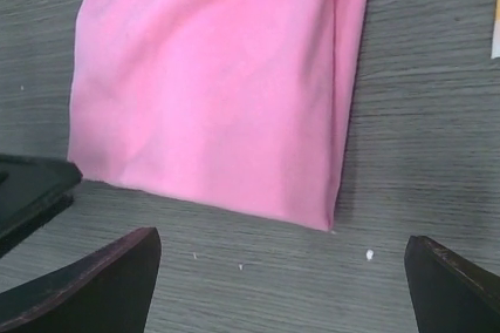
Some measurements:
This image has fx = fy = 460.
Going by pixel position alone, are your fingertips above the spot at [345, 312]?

Yes.

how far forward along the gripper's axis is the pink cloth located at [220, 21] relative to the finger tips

Roughly 14.7 centimeters.

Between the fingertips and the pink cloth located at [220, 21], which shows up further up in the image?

The pink cloth located at [220, 21] is further up in the image.

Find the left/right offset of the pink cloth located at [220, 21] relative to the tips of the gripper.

Something like 3.5 centimeters to the left.

